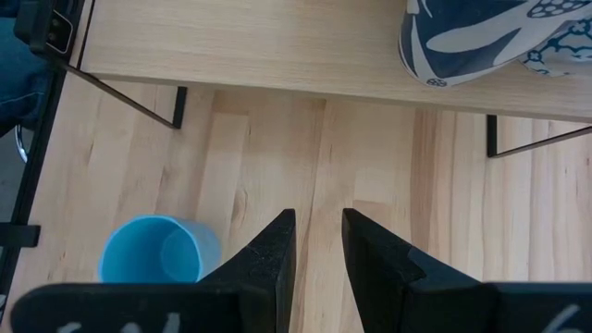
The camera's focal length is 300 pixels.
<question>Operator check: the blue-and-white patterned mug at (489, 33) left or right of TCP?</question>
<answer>That's right.</answer>
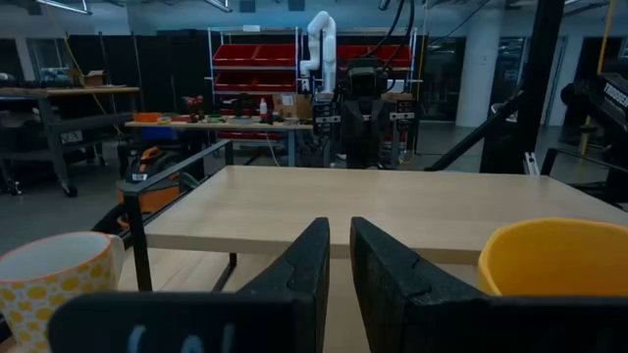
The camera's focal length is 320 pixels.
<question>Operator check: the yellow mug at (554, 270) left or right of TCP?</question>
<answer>That's right.</answer>
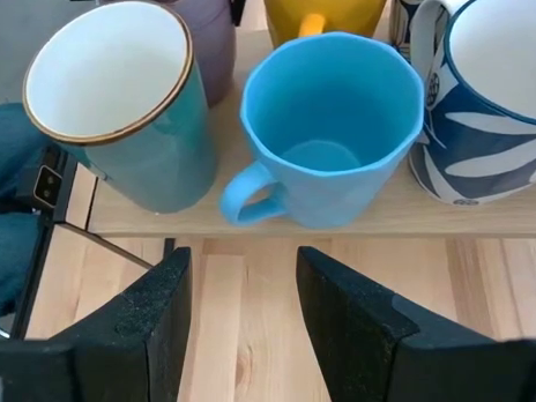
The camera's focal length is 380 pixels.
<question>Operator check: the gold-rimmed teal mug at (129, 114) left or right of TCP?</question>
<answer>That's left.</answer>
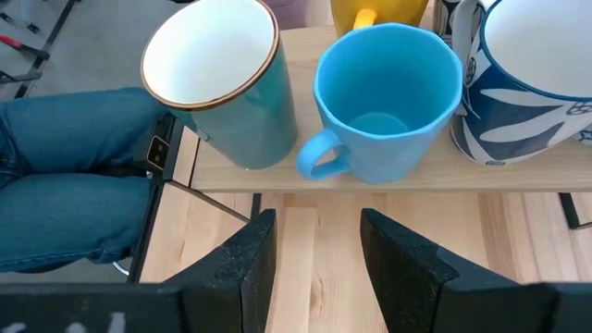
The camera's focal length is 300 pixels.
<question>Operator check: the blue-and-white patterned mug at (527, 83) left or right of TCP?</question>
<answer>That's right.</answer>
